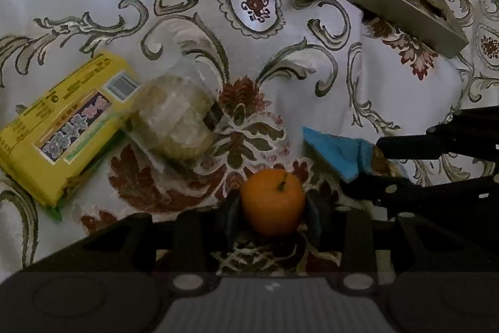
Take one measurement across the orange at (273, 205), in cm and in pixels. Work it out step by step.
Actual size: about 3.5 cm
Endpoints: (269, 169), (277, 235)
Size in the image = sqrt((277 - 269)^2 + (235 - 169)^2) = 66 px
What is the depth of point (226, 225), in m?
0.11
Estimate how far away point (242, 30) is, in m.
0.21
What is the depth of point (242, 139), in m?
0.20
